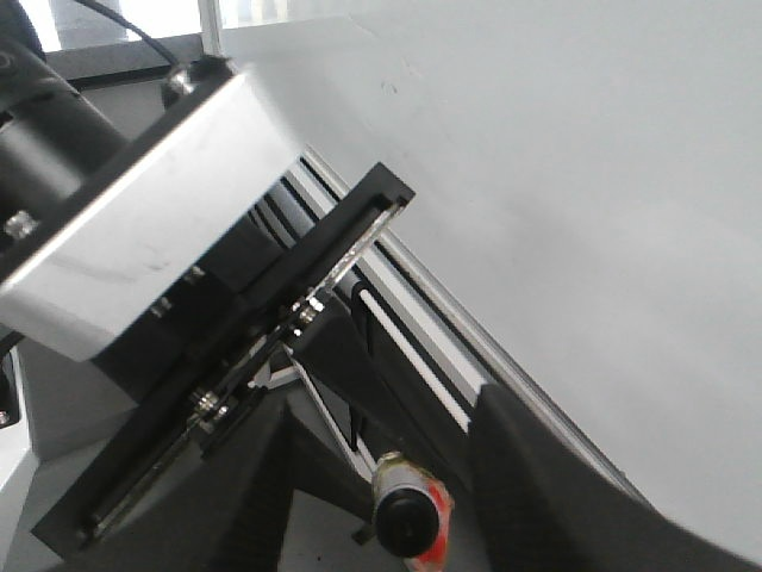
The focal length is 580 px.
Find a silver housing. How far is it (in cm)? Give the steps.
Pixel: (156, 238)
Edges: (29, 336), (277, 113)
Apparent size = sqrt((277 - 29)**2 + (336 - 113)**2) = 334 px
Physical size ~ 6.5 cm
Depth = focal length * physical size / apparent size = 580 * 6.5 / 334 = 11.3 cm
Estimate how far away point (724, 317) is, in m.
0.25
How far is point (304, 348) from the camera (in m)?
0.19
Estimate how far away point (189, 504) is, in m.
0.07
